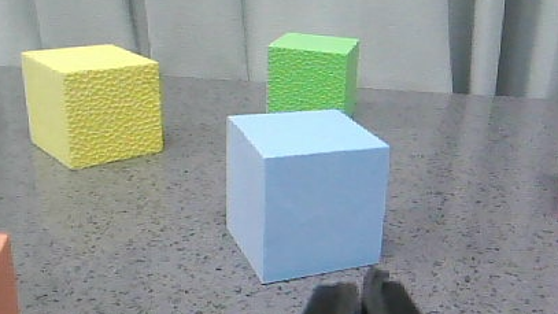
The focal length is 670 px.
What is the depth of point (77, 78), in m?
0.391
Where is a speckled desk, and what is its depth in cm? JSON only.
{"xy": [495, 311], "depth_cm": 29.3}
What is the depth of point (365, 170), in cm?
30.1
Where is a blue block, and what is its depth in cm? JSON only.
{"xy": [307, 192], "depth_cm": 29.3}
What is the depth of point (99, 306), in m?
0.277
